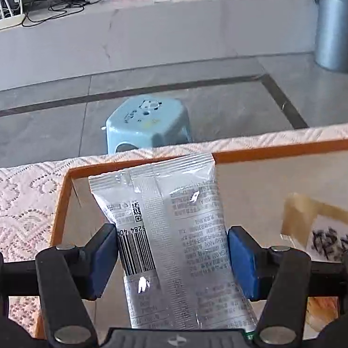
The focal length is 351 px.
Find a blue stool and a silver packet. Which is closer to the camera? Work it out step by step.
Blue stool: pixel (147, 124), depth ≈ 96.4 cm
Silver packet: pixel (175, 241), depth ≈ 13.4 cm
Compare the depths: 13.4 < 96.4
Closer: silver packet
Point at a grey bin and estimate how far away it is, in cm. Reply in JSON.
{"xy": [341, 25], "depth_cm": 134.3}
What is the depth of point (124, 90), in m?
1.431
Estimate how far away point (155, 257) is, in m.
0.133
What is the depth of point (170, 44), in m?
1.523
